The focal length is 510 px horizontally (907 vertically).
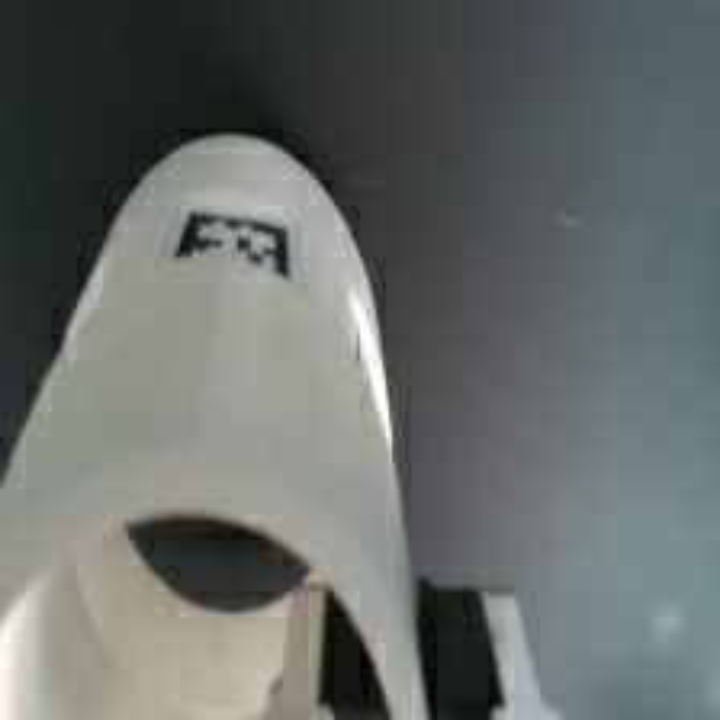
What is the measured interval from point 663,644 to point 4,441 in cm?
23.7

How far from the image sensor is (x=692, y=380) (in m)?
0.18

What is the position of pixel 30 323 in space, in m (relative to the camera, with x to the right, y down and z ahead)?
(-0.107, -0.006, 0.163)

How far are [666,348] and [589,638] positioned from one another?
0.07m

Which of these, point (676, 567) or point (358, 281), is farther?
point (676, 567)

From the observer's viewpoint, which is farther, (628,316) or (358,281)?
(628,316)

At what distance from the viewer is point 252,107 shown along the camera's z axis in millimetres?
157

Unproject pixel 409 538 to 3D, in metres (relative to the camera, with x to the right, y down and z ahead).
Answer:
(0.016, 0.037, 0.181)

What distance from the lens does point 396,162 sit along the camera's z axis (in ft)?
0.53

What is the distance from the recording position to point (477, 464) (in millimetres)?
178

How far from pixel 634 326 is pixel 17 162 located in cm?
20.1

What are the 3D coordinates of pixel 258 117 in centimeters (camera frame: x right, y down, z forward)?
(-3.3, -4.1, 15.8)

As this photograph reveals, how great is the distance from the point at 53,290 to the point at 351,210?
0.10m

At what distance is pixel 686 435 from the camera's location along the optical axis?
18.0 centimetres

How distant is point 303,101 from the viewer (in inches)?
6.20

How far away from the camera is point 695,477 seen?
0.18 meters

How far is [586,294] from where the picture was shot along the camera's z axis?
0.561 feet

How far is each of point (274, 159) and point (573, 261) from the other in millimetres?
99

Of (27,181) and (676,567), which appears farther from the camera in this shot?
(676,567)

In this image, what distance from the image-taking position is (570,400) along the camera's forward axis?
17.6 cm
